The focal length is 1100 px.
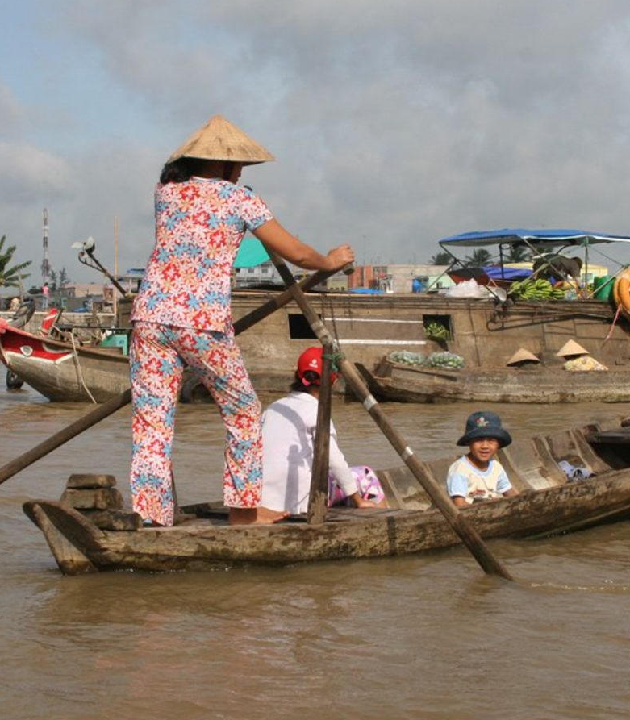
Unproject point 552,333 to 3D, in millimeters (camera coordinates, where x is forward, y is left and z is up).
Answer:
(17913, -3862, 433)

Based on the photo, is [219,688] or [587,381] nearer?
[219,688]

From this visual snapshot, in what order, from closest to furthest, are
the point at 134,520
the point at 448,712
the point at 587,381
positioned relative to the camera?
the point at 448,712, the point at 134,520, the point at 587,381

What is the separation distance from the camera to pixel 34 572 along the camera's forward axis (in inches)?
208

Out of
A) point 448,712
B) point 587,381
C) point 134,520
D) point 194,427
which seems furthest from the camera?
point 587,381

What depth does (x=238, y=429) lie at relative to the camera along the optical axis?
16.0ft

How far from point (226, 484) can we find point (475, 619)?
126cm

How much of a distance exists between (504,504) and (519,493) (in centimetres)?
18

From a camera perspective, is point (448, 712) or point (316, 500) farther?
point (316, 500)

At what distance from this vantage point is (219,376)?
4.74 meters

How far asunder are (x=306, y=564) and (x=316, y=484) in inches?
15.1

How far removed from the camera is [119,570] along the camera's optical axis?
4975 millimetres

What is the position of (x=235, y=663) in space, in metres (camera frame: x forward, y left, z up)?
(3.94, 0.28, -1.07)

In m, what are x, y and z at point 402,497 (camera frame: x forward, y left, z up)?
(6.64, -0.52, -0.82)

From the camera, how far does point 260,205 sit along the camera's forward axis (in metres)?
4.65

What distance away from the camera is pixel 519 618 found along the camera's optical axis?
4600 mm

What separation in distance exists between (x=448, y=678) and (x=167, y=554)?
1589 mm

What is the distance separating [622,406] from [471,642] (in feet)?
41.1

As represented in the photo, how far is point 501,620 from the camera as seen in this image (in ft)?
15.0

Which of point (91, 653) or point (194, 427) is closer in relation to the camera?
point (91, 653)

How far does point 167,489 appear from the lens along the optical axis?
4.86 meters

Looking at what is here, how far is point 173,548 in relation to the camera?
491cm

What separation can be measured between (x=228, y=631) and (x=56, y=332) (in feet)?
52.8
